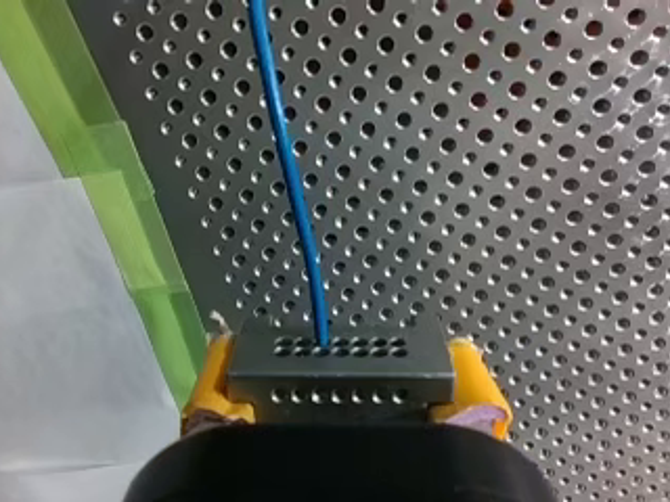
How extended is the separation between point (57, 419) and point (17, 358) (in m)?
0.062

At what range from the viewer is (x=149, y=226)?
392 millimetres

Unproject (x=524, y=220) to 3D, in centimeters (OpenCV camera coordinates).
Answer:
(11.0, -1.8, 36.9)

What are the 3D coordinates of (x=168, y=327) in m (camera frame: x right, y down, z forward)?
(-0.114, 0.052, 0.429)

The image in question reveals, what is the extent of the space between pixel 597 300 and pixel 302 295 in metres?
0.184

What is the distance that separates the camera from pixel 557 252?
0.376 metres

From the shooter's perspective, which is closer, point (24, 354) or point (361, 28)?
point (361, 28)

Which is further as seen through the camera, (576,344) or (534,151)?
(576,344)

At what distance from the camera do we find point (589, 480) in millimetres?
461

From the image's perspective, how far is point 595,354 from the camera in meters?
0.414

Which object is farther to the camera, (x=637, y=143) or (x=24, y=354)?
(x=24, y=354)

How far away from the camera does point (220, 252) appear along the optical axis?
399mm

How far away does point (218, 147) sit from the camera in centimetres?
36.3

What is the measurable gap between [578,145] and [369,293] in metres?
0.150

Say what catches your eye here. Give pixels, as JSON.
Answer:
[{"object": "blue cable", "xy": [289, 178]}, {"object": "dark grey connector", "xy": [340, 367]}]

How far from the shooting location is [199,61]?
13.60 inches

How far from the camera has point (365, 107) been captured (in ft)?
1.134

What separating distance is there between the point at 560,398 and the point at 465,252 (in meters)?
0.132
